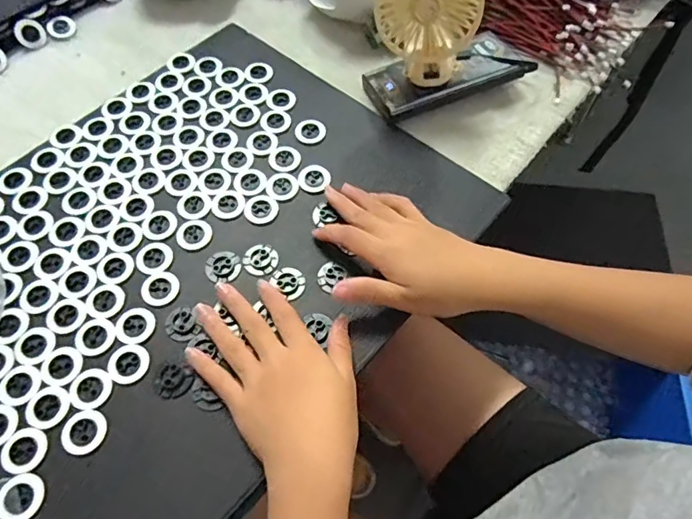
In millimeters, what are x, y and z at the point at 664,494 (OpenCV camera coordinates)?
(171, 126, 269)

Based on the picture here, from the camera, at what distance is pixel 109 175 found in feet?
1.466

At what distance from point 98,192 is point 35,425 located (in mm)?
194

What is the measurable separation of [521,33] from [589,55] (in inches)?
2.94

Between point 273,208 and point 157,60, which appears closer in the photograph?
point 273,208

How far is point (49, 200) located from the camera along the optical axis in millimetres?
436

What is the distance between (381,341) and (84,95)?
380mm

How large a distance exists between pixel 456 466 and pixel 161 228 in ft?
1.257

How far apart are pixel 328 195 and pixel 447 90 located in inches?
6.38

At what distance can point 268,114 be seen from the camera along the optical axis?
0.484 metres

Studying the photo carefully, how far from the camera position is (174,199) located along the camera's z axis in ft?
1.433

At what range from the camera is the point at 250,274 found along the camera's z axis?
0.403 meters

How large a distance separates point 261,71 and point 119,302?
0.881 ft

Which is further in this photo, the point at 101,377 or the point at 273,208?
the point at 273,208

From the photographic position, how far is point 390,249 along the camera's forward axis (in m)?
0.368

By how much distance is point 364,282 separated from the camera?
361 mm

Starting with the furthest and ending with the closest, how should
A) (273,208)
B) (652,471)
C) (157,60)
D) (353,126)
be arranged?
(157,60) > (353,126) > (273,208) > (652,471)

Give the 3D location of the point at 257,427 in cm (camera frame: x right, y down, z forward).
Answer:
(-5.6, 10.6, 32.0)

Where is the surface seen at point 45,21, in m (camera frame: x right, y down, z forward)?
(-0.320, -0.254, 0.542)

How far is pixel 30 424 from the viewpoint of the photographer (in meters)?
0.345

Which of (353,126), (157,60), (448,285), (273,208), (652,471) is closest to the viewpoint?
(652,471)

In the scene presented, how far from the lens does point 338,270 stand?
40.5cm

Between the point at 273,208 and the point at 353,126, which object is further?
the point at 353,126
